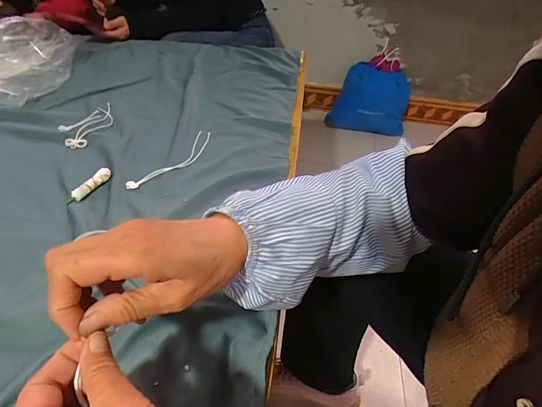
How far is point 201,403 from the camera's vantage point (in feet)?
1.005

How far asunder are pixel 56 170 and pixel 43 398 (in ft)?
1.439

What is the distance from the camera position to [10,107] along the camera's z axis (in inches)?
26.25

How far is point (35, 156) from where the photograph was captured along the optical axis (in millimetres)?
569

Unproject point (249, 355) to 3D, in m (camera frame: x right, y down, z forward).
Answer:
(-0.021, 0.148, 0.340)

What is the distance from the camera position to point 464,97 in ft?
5.605

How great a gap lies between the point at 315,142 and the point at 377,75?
411 millimetres

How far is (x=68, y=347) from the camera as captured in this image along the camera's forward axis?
0.217 meters

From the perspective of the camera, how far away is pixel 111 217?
0.472m

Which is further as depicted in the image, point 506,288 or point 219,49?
point 219,49

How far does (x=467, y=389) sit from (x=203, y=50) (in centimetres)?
99.1

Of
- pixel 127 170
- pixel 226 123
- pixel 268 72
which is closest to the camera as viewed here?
pixel 127 170

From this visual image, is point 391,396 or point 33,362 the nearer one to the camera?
point 33,362

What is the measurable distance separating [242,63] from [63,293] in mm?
829

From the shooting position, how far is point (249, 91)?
2.593 ft

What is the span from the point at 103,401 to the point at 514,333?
9.75 inches

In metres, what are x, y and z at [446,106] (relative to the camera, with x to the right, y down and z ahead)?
(0.873, -0.483, 1.745)

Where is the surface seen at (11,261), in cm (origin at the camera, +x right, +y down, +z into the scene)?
(-31.0, 7.0, 41.9)

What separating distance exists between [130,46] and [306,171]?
841 mm

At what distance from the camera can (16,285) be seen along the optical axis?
0.387 meters

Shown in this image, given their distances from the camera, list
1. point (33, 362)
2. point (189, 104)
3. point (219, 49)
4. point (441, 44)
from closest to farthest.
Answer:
point (33, 362) < point (189, 104) < point (219, 49) < point (441, 44)

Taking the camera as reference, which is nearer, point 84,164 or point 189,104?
point 84,164

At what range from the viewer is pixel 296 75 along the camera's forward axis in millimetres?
866
